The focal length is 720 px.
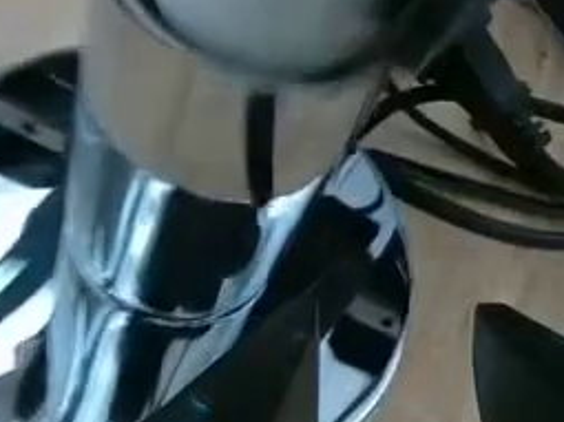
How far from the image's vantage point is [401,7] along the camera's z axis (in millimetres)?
75

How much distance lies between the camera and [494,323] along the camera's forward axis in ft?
0.304

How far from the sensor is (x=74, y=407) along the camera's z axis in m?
0.131

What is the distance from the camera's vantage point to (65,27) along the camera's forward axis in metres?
0.205

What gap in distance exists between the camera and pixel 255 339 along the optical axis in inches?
3.50

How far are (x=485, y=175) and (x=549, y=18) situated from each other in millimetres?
91

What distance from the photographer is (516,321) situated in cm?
9.4

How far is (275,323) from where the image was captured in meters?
0.094

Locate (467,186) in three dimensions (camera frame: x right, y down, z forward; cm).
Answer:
(5.3, -0.7, 20.2)

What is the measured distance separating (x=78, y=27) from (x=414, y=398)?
13.7 centimetres

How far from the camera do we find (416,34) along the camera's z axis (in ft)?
0.250

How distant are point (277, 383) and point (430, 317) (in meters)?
0.108

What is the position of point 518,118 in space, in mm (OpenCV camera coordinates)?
(67, -26, 200)

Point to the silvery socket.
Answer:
(149,299)
